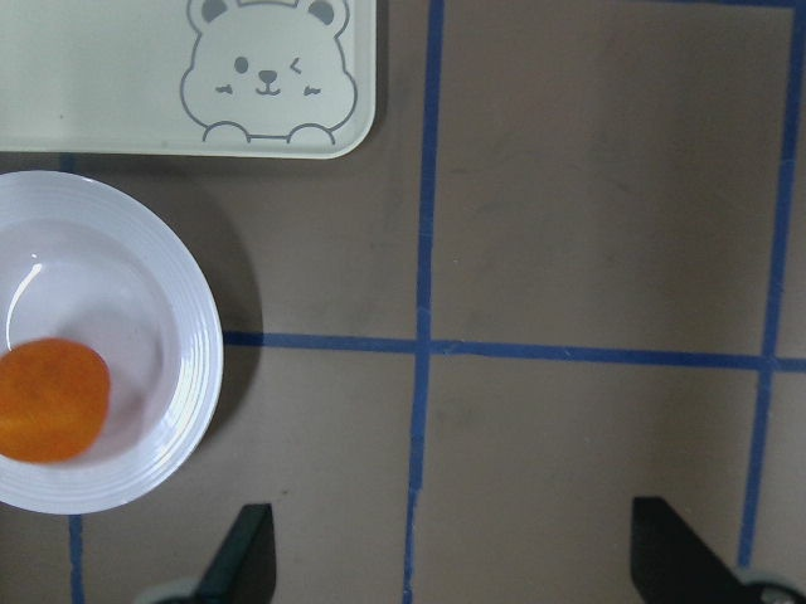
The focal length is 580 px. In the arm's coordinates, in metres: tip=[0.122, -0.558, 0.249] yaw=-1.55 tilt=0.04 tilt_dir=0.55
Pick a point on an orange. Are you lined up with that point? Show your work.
Orange: at (54, 380)
Where the gripper would land: (432, 365)
Offset right in the image: about -0.234 m
Offset up in the image: about 0.002 m
Image right, in the arm's axes = (cos(yaw), sin(yaw)) = (cos(-1.55), sin(-1.55)) = (0.021, -1.000)
Image up, in the arm's axes = (-sin(yaw), cos(yaw)) = (1.000, 0.021)
Move = offset right * image right + offset up * image up = -0.234 * (0.021, -1.000) + 0.002 * (1.000, 0.021) = (-0.003, 0.234) m
Goal = tip + move = (0.122, -0.558) + (-0.003, 0.234) = (0.119, -0.324) m
Length of the move = sqrt((-0.003)^2 + 0.234^2) = 0.234 m
Lined up (within 0.02 m)? 0.234 >= 0.02, so no
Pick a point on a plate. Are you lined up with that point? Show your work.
Plate: at (96, 273)
Where the gripper would land: (432, 365)
Offset right in the image: about -0.228 m
Offset up in the image: about 0.068 m
Image right, in the arm's axes = (cos(yaw), sin(yaw)) = (cos(-1.55), sin(-1.55)) = (0.021, -1.000)
Image up, in the arm's axes = (-sin(yaw), cos(yaw)) = (1.000, 0.021)
Move = offset right * image right + offset up * image up = -0.228 * (0.021, -1.000) + 0.068 * (1.000, 0.021) = (0.063, 0.229) m
Goal = tip + move = (0.122, -0.558) + (0.063, 0.229) = (0.185, -0.329) m
Length of the move = sqrt(0.063^2 + 0.229^2) = 0.238 m
Lined up (within 0.02 m)? 0.238 >= 0.02, so no
